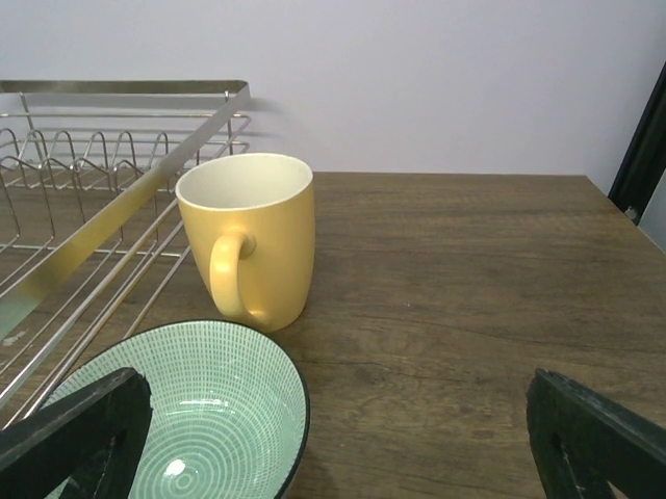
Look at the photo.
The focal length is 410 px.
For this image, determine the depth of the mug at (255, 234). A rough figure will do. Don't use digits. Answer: twenty-two centimetres
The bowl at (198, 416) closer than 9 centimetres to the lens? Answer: no
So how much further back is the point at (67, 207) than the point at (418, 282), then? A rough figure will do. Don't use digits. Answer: eleven centimetres
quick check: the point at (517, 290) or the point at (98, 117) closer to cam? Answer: the point at (517, 290)
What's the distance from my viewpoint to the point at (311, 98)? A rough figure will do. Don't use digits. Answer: forty-five centimetres
